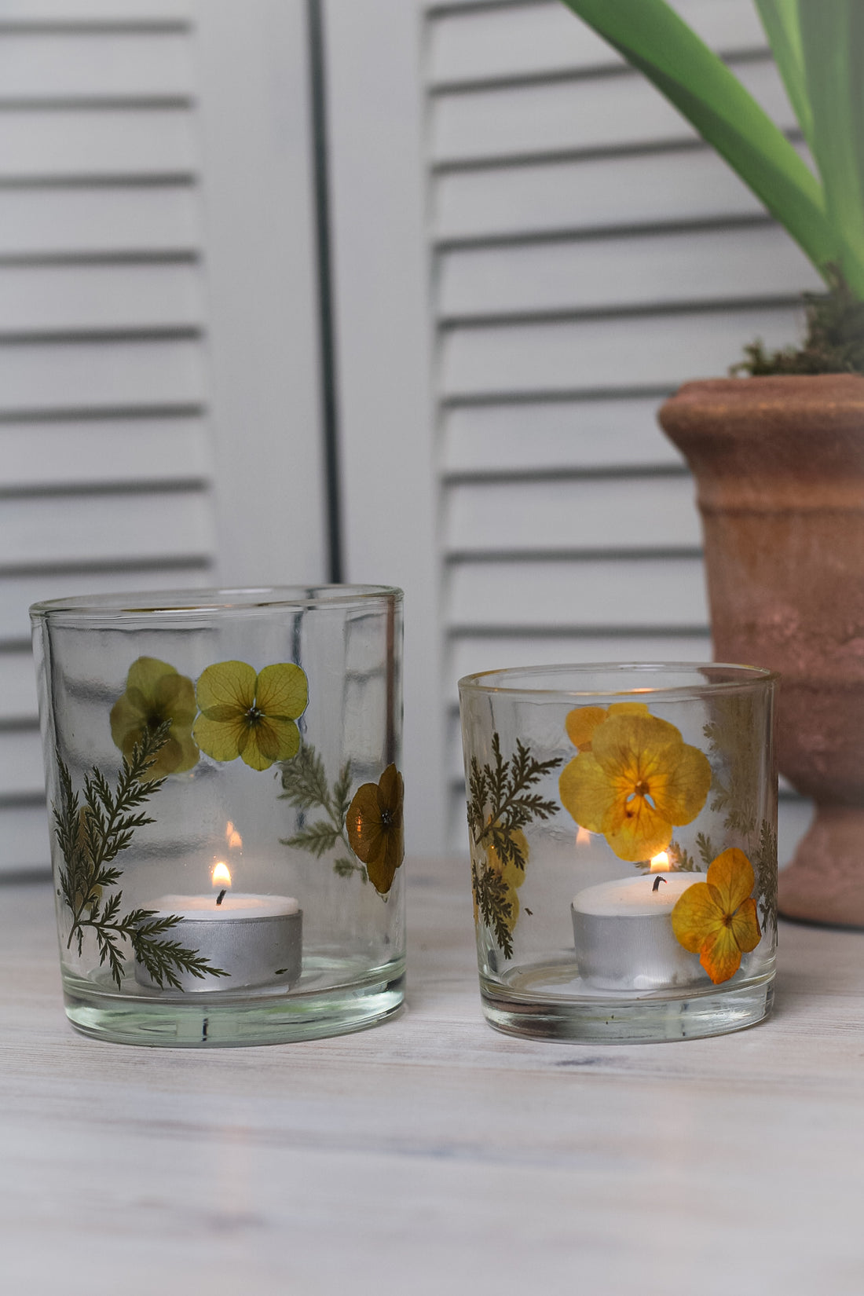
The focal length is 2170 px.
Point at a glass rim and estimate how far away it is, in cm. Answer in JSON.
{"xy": [214, 599], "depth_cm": 55.2}
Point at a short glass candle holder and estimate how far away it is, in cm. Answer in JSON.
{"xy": [225, 811], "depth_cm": 49.1}
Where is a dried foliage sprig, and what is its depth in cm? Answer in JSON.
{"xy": [100, 871], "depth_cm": 49.5}
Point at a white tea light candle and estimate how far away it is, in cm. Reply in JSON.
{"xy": [235, 939], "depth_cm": 48.5}
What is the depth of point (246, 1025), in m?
0.488
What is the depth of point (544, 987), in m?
0.488
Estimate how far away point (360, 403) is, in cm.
78.5
